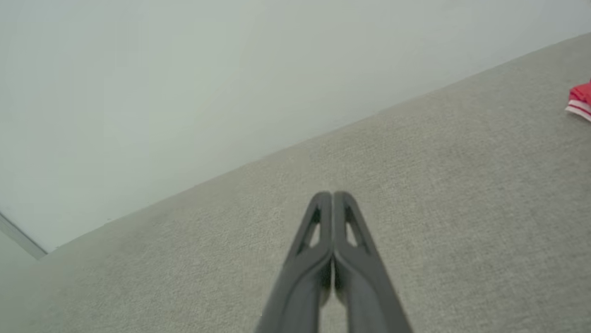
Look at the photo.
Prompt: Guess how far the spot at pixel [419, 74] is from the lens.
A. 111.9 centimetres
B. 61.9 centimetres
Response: B.

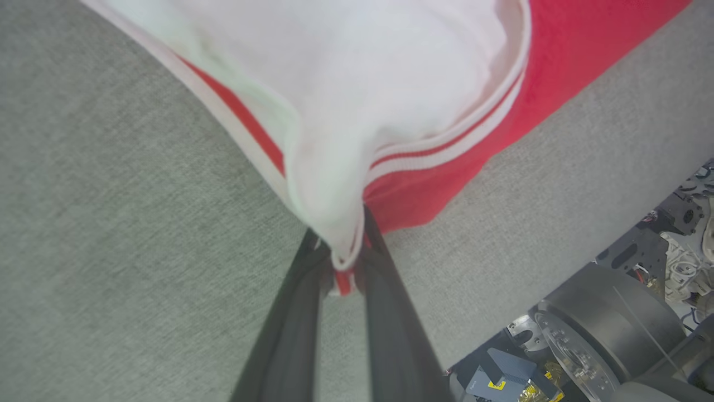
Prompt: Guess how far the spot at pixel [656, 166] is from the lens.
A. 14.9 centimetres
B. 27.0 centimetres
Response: A.

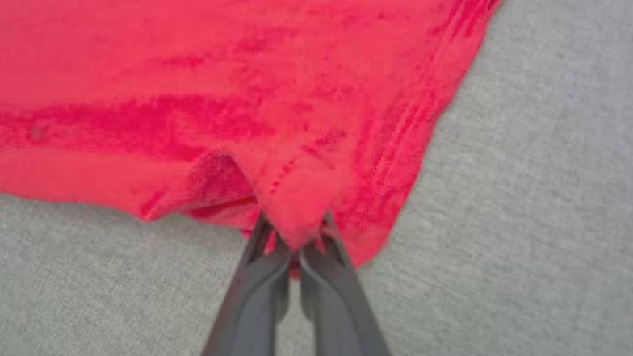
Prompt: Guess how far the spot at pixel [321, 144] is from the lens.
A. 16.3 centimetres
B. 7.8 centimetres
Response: A.

